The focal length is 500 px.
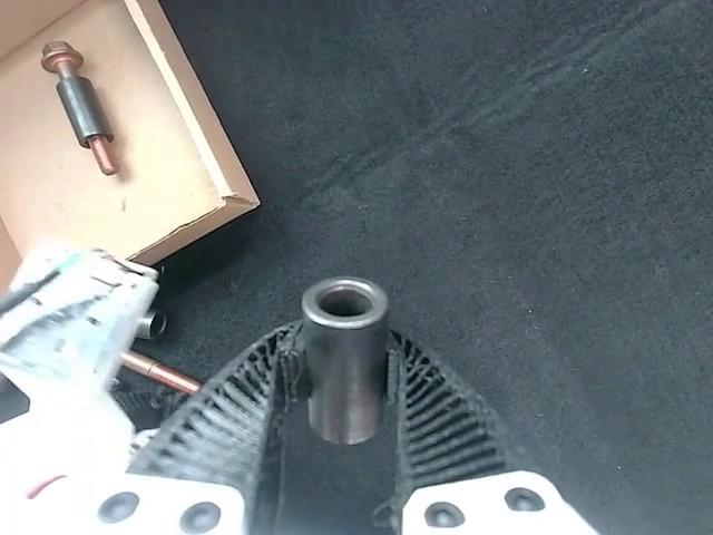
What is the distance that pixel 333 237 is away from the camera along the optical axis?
271 millimetres

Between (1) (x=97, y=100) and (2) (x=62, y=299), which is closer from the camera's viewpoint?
(2) (x=62, y=299)

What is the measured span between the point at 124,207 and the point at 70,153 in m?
0.05

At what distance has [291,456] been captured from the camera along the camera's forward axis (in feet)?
0.93

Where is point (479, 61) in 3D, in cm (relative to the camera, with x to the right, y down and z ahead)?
(6.4, -9.8, 25.2)

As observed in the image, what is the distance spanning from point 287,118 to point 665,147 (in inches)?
7.31

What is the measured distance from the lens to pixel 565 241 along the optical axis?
247 millimetres

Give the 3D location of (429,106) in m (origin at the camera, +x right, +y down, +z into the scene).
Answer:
(0.040, -0.078, 0.258)

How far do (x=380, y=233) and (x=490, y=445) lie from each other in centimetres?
18.5

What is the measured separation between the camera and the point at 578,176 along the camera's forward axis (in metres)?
0.24

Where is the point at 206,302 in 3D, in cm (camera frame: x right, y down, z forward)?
(-8.2, 2.4, 28.9)

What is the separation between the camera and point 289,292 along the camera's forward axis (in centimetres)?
27.8

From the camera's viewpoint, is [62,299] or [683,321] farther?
[683,321]

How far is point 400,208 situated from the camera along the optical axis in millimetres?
263

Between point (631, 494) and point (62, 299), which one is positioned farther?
point (631, 494)

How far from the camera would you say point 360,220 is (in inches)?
10.55

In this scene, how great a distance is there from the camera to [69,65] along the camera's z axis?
0.27 metres

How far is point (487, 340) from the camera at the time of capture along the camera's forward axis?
25.7cm

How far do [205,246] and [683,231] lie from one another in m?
0.24

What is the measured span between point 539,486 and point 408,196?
0.20 metres

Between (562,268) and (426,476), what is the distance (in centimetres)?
19.0

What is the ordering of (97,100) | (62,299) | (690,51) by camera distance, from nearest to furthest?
(62,299), (690,51), (97,100)

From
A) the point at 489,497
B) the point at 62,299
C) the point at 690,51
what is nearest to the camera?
the point at 489,497
